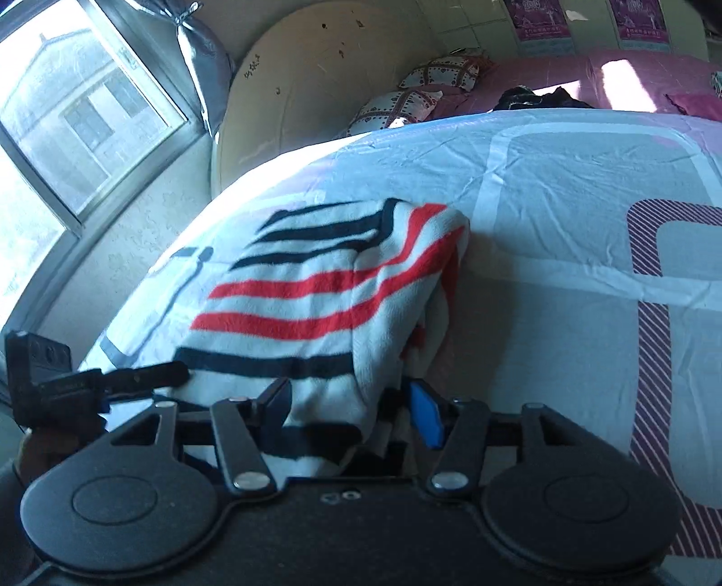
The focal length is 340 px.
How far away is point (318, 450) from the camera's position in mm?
129

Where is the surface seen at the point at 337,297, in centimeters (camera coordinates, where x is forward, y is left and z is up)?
(18.5, 1.0, 0.5)

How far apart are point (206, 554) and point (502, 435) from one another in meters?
0.079

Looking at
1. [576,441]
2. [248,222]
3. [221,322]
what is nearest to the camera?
[576,441]

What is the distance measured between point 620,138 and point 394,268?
0.304 m

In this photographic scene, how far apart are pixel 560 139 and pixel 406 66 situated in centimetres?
173.1

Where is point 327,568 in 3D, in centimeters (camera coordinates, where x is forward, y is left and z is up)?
(3.9, 0.4, -3.9)

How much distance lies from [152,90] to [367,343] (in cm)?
125.6

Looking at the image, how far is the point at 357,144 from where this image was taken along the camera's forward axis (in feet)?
1.716

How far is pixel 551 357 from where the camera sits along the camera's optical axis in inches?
6.49

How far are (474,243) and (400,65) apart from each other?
5.904ft

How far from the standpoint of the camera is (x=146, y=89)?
81.9cm

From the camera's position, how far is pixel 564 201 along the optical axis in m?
0.227

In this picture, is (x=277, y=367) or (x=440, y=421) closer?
(x=440, y=421)

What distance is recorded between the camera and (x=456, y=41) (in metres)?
1.778

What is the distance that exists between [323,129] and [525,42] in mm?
1696

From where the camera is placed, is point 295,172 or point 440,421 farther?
point 295,172

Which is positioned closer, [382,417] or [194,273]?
[382,417]

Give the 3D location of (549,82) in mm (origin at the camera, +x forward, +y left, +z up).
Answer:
(1027, -840, 972)

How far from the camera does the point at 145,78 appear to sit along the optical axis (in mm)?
793

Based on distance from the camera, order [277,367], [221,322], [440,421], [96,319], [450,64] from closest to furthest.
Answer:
[440,421] → [277,367] → [221,322] → [96,319] → [450,64]

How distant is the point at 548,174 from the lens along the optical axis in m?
0.256

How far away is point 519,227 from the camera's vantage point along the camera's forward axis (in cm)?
23.6
